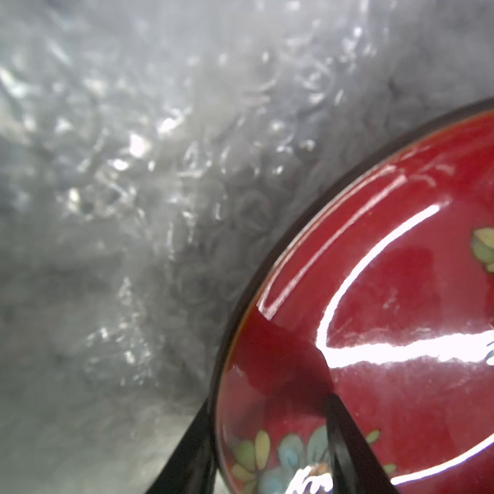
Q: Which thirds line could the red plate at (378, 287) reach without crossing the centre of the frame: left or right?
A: Right
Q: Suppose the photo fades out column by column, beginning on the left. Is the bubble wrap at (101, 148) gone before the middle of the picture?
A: Yes
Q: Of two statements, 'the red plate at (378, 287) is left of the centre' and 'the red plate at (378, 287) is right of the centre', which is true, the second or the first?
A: The second
